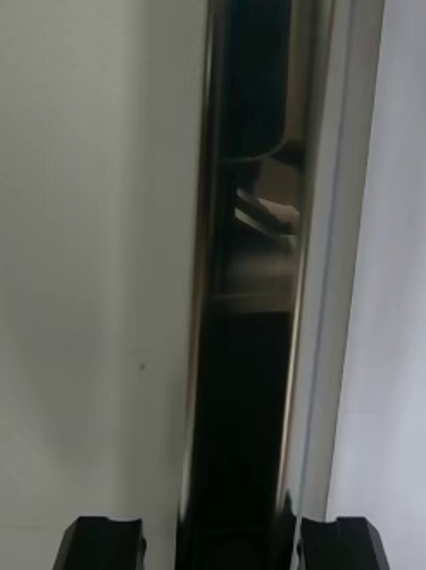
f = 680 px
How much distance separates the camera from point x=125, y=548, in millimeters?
It's roughly 90 mm from the lens.
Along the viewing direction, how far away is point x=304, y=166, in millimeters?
Point x=304, y=166 sits about 68 mm away.
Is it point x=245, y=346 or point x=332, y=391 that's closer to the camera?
Point x=245, y=346 is nearer.
